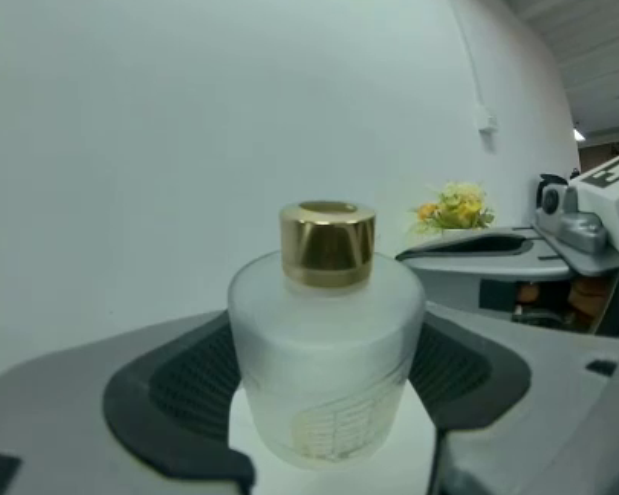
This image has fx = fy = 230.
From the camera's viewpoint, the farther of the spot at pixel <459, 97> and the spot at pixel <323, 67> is the spot at pixel <459, 97>.
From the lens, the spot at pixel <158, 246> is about 0.397 metres away.
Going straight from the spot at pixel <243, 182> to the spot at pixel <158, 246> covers 0.202 metres.
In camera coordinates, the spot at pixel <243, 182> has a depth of 0.420 metres.
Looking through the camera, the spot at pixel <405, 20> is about 0.424 metres away.
